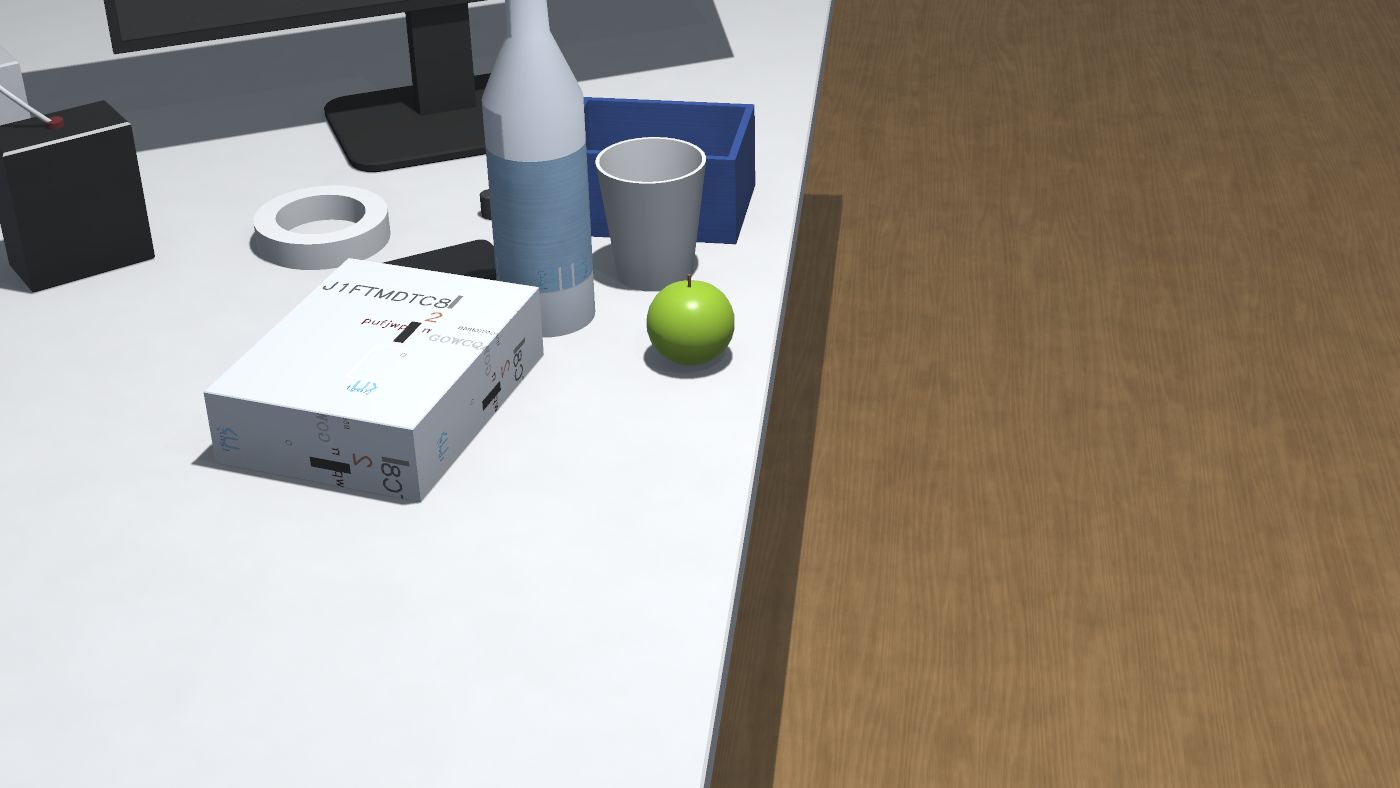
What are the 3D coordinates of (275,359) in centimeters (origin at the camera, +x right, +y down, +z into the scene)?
(-30.2, -2.5, 144.5)

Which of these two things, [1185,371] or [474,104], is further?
[1185,371]

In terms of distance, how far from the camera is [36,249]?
1651 mm

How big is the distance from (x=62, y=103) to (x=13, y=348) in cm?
49.9

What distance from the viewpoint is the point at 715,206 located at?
169.9 centimetres

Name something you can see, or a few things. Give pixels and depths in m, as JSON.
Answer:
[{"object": "monitor", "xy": [355, 120], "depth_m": 1.932}, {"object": "cup", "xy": [652, 209], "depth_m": 1.596}]

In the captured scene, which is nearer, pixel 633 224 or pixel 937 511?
pixel 633 224

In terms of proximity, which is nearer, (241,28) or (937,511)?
(241,28)

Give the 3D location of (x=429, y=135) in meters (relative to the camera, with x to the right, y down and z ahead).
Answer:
(-0.253, -0.242, 1.898)

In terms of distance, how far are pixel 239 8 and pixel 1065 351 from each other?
1.826 metres

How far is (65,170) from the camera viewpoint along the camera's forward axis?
163.6 cm

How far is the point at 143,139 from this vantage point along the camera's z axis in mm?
1929

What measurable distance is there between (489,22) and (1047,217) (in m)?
1.785

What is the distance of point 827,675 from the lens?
8.589 ft

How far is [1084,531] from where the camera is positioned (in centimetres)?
287.9

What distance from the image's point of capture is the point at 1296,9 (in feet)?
15.120

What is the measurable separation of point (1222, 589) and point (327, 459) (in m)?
1.678

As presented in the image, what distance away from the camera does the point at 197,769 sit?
1164mm
